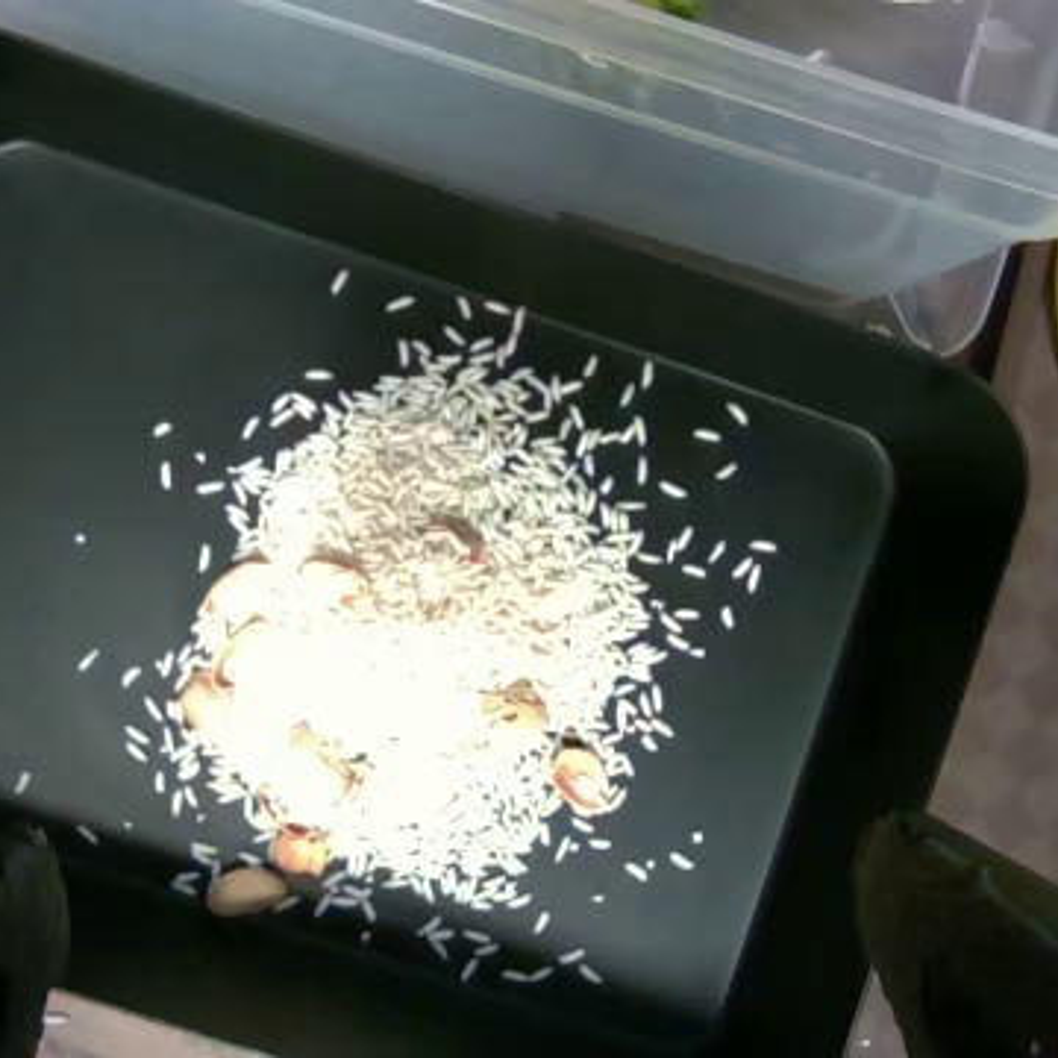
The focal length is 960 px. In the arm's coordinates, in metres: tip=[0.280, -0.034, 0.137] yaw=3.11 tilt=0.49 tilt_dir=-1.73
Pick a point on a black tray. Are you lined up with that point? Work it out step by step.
Black tray: at (66, 239)
Spot straight below the gripper: (413, 687)
Offset right in the image: about -0.087 m
Offset up in the image: about 0.109 m
Image right, in the arm's axes = (cos(yaw), sin(yaw)) = (cos(3.11), sin(3.11)) = (-1.000, 0.032)
Image up, in the arm's axes = (-sin(yaw), cos(yaw)) = (-0.032, -1.000)
Move = offset right * image right + offset up * image up = -0.087 * (-1.000, 0.032) + 0.109 * (-0.032, -1.000) = (0.084, -0.112) m
New position = tip + move = (0.280, -0.034) + (0.084, -0.112) = (0.364, -0.146) m
Length of the move = sqrt(0.084^2 + (-0.112)^2) = 0.140 m
Lined up (within 0.02 m)? 0.140 >= 0.02, so no
